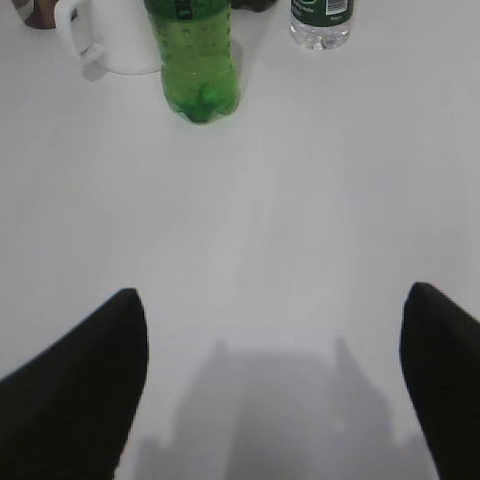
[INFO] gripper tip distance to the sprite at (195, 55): 245 mm
